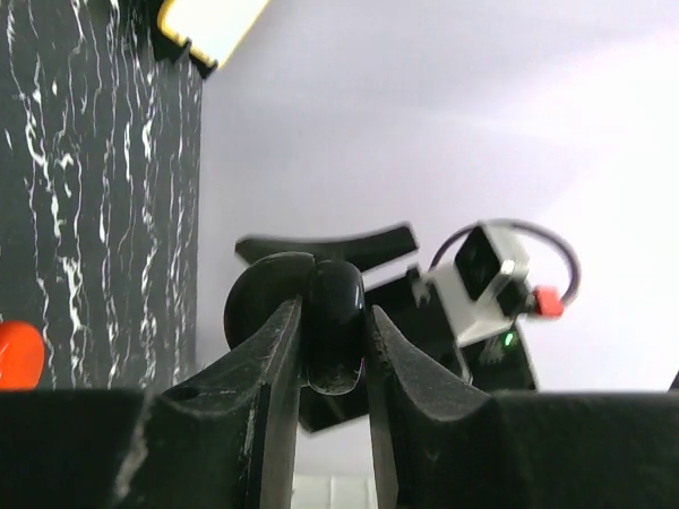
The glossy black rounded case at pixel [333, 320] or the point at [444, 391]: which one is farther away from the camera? The glossy black rounded case at pixel [333, 320].
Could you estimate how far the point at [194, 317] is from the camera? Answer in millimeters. 750 mm.
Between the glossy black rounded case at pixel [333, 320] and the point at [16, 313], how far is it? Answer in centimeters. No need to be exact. 23 cm.
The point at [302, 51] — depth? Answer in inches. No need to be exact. 28 in.
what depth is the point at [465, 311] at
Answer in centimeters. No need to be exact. 29 cm.
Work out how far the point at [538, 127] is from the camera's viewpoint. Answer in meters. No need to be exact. 0.76 m.
